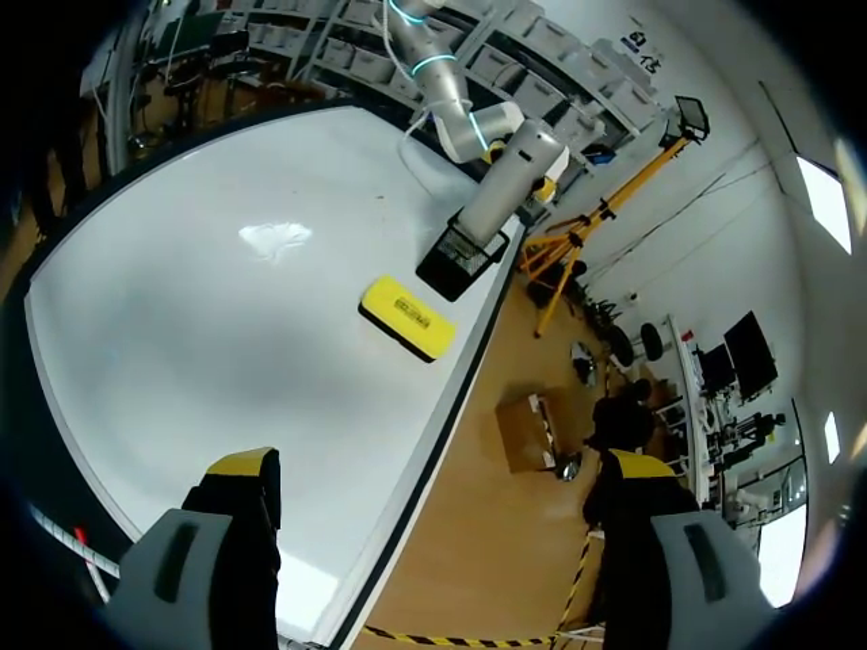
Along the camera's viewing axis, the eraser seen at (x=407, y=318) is 31.4 cm out.
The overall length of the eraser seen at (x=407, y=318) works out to 11.4 cm.
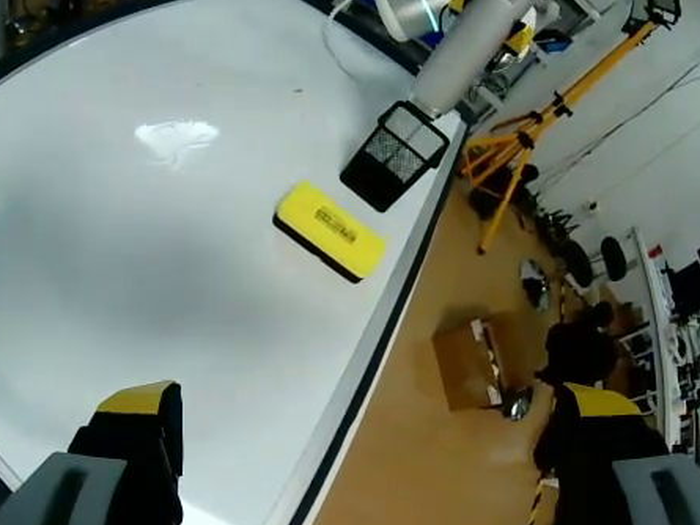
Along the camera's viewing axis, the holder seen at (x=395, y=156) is 34.2 cm out.
